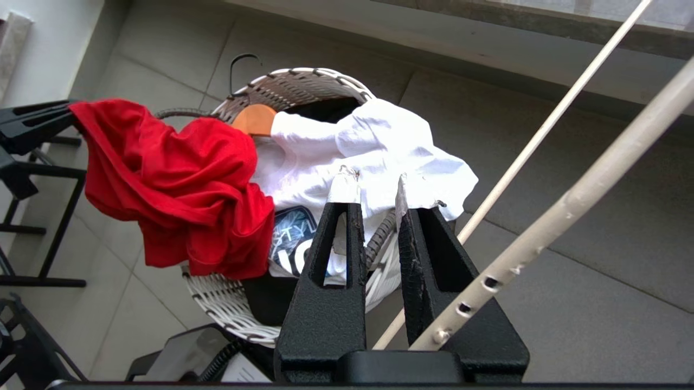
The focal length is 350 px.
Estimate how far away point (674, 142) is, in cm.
51.0
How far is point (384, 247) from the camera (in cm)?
34.3
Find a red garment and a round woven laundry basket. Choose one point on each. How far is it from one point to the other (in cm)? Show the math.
Red garment: at (167, 177), depth ≈ 39.3 cm
Round woven laundry basket: at (293, 87), depth ≈ 46.6 cm
Gap in the image plane ≈ 17.9 cm
Depth gap = 46.6 - 39.3 = 7.3 cm
Distance = sqrt(gap in the image plane^2 + depth gap^2) = sqrt(17.9^2 + 7.3^2) = 19.3 cm
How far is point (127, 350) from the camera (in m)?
1.073
